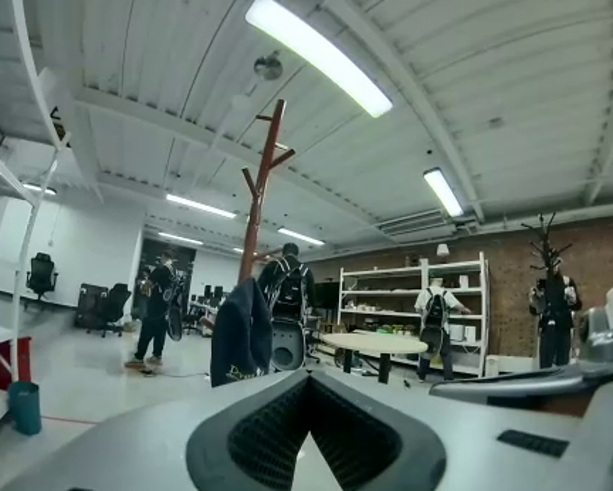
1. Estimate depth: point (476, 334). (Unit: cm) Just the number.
266.7
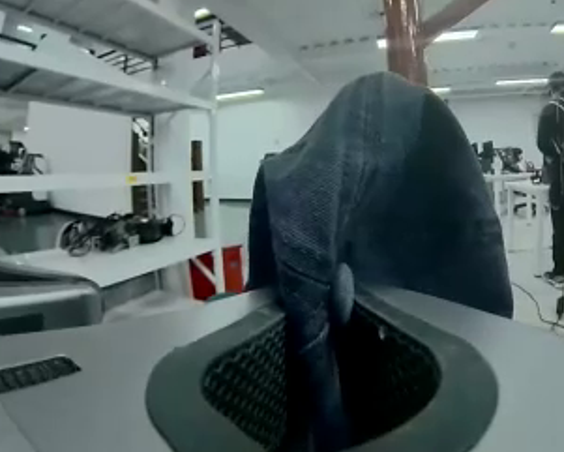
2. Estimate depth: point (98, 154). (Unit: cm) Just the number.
330.2
